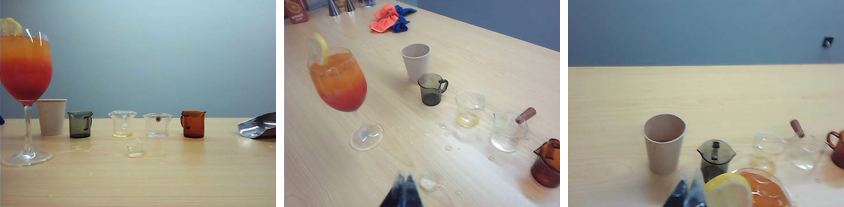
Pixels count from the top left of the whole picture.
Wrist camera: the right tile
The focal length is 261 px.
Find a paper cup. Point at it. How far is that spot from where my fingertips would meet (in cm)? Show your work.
Where the fingertips would meet: at (687, 191), depth ~ 9.5 cm
Paper cup: at (663, 144), depth ~ 42.3 cm
Forward = object depth - fingertip depth = 42.3 - 9.5 = 32.8 cm
Right of the fingertips ~ -7.1 cm
Down from the fingertips ~ 5.6 cm
Straight-line distance = sqrt(forward**2 + right**2 + down**2) = sqrt(32.8**2 + (-7.1)**2 + 5.6**2) = 34.0 cm
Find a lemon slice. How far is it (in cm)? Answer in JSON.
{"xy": [728, 199], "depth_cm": 21.7}
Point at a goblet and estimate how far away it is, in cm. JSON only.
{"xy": [768, 203], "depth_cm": 24.3}
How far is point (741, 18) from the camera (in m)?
1.918
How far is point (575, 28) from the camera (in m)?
1.734
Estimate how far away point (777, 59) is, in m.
2.197
